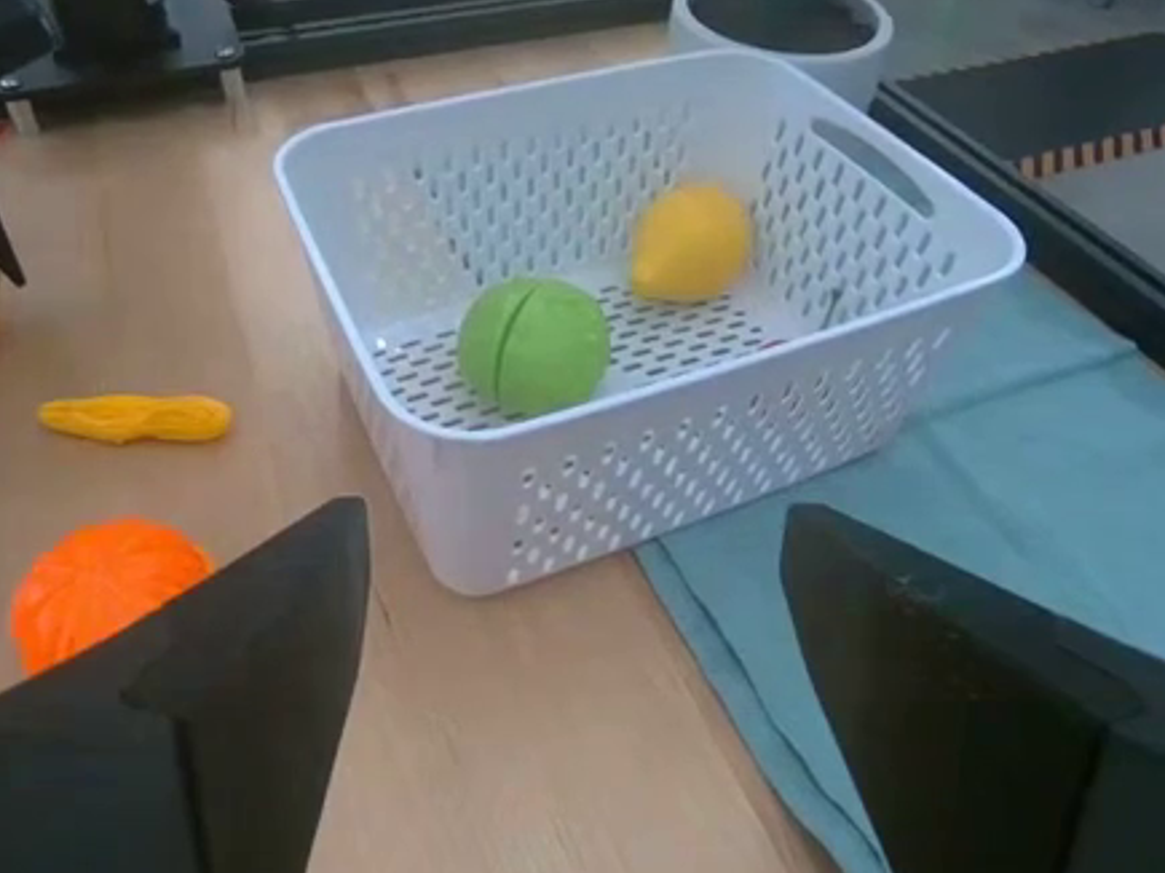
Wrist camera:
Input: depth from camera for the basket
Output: 32.3 centimetres
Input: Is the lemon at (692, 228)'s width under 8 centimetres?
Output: yes
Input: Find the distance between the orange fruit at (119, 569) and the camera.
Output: 22.9 centimetres
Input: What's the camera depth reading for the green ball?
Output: 28.8 centimetres
